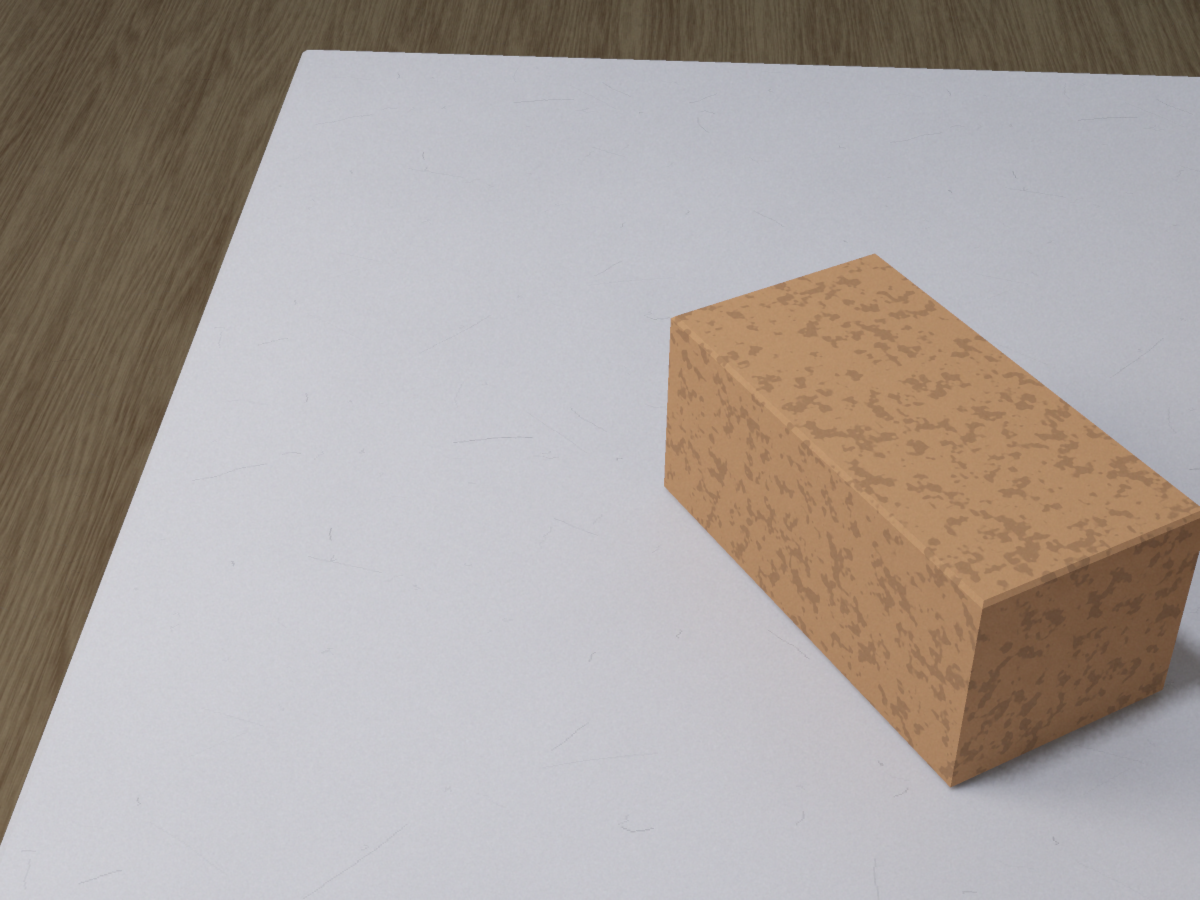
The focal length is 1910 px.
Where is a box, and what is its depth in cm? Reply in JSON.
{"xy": [927, 512], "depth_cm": 32.2}
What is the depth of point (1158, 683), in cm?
34.7
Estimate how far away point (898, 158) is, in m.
0.507
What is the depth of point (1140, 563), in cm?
32.1
